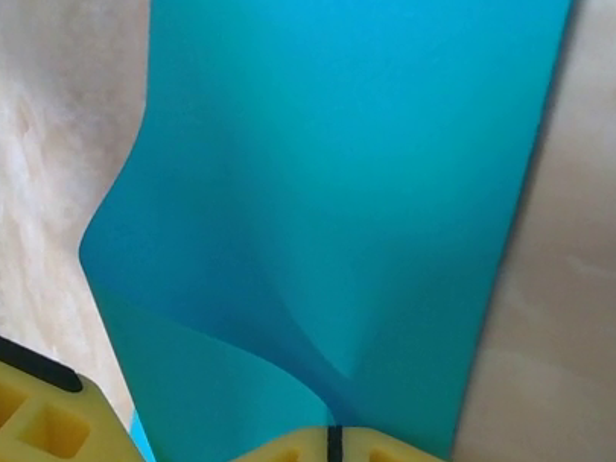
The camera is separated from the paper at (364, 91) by 87 millimetres.
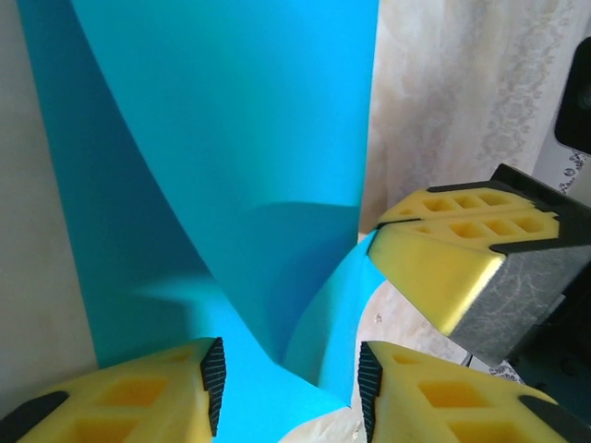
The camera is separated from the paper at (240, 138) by 89 millimetres.
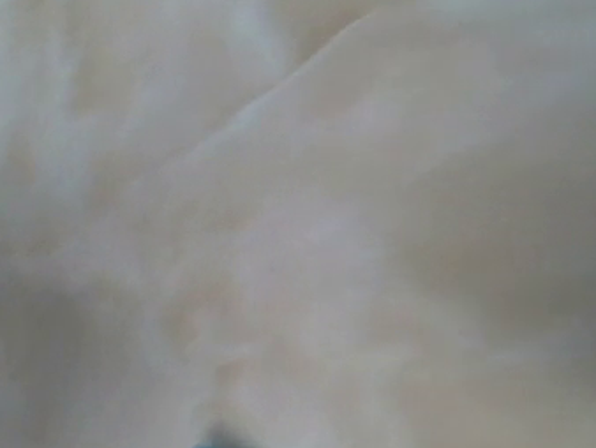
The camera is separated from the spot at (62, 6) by 228 millimetres.
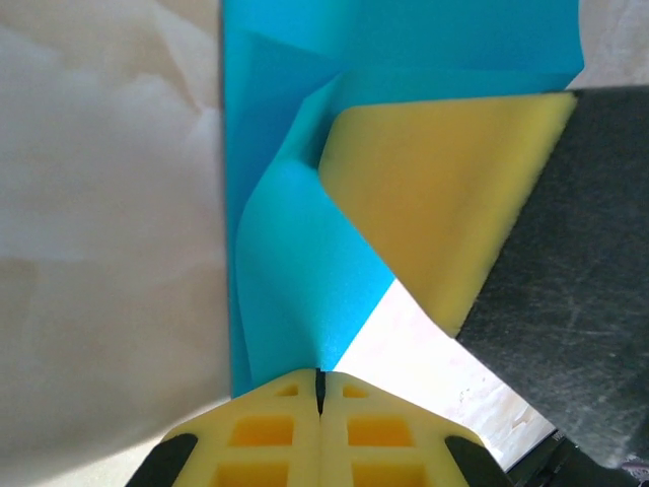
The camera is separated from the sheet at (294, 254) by 86 millimetres.
